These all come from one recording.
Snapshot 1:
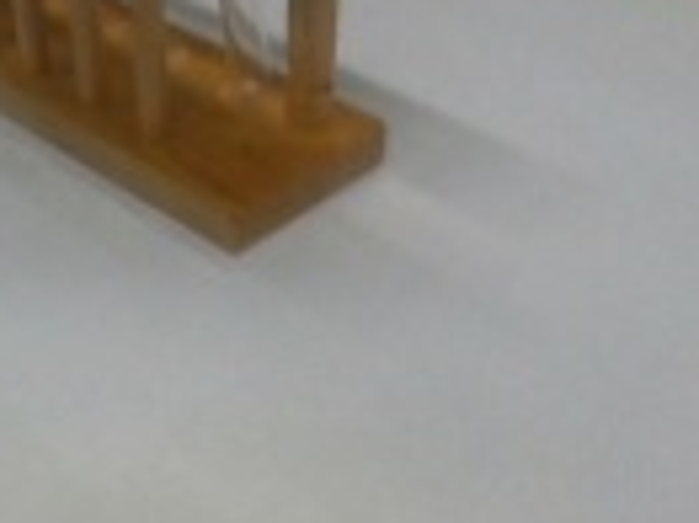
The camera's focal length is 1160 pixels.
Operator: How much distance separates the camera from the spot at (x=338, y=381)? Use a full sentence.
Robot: The z-distance from the camera to the spot at (x=338, y=381) is 11.7 inches.
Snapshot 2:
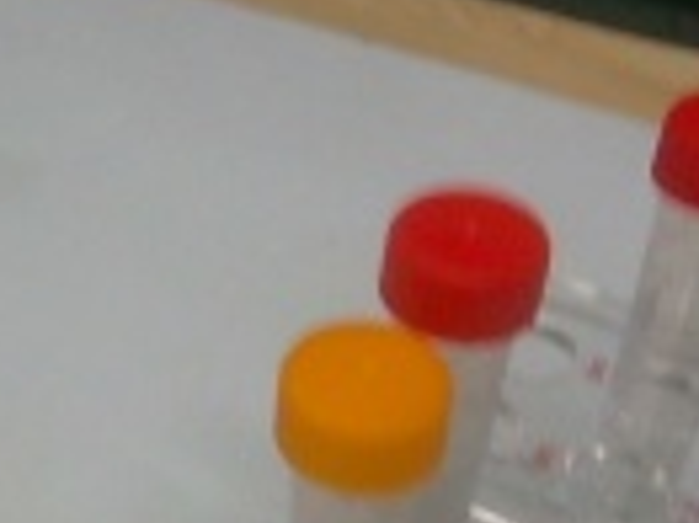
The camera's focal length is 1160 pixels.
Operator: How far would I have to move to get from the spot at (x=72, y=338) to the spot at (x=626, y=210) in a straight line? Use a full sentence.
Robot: The segment joining the spot at (x=72, y=338) and the spot at (x=626, y=210) has a length of 7.0 inches.
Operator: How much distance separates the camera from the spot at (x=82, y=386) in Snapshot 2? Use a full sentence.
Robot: Looking through the camera, the spot at (x=82, y=386) in Snapshot 2 is about 11.9 inches away.
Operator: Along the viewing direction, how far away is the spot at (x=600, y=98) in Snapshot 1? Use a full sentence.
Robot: The distance from the camera to the spot at (x=600, y=98) in Snapshot 1 is 16.3 inches.
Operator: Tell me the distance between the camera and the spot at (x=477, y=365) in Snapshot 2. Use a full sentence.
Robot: The distance between the lens and the spot at (x=477, y=365) in Snapshot 2 is 6.1 inches.
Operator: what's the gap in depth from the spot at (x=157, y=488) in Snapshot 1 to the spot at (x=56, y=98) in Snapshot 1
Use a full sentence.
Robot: Relative to the camera, the spot at (x=56, y=98) in Snapshot 1 is deeper than the spot at (x=157, y=488) in Snapshot 1 by 4.0 inches.
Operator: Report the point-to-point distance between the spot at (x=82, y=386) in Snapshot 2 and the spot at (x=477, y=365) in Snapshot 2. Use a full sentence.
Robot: The direct distance between the spot at (x=82, y=386) in Snapshot 2 and the spot at (x=477, y=365) in Snapshot 2 works out to 6.7 inches.
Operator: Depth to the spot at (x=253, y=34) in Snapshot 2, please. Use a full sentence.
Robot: The camera is separated from the spot at (x=253, y=34) in Snapshot 2 by 18.1 inches.
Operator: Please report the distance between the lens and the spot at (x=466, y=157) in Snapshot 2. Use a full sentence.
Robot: The distance between the lens and the spot at (x=466, y=157) in Snapshot 2 is 15.8 inches.
